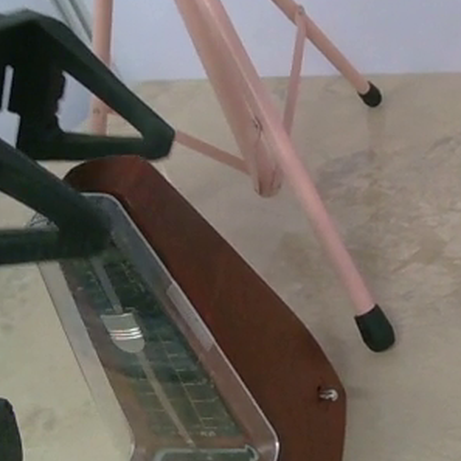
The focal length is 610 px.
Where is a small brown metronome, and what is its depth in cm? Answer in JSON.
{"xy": [218, 391], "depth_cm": 24.9}
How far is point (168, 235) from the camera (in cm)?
23.2
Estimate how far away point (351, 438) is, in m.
0.336
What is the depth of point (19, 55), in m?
0.258
